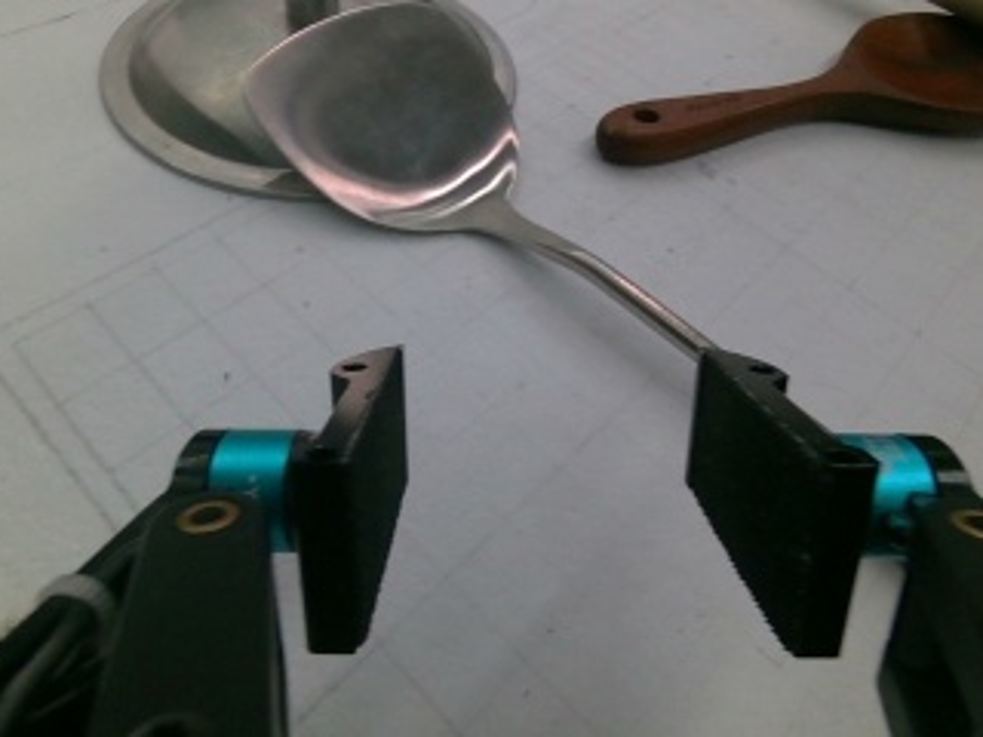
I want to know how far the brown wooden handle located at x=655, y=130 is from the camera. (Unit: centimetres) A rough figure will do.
The range from the camera to the brown wooden handle located at x=655, y=130 is 23 cm.
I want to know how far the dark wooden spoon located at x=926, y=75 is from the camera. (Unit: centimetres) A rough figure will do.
The range from the camera to the dark wooden spoon located at x=926, y=75 is 27 cm.
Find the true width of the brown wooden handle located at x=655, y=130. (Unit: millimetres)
Side to side, the width of the brown wooden handle located at x=655, y=130 is about 19 mm.
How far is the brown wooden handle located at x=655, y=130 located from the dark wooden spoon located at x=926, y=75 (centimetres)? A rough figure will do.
A straight line from the brown wooden handle located at x=655, y=130 to the dark wooden spoon located at x=926, y=75 would be 13 cm long.
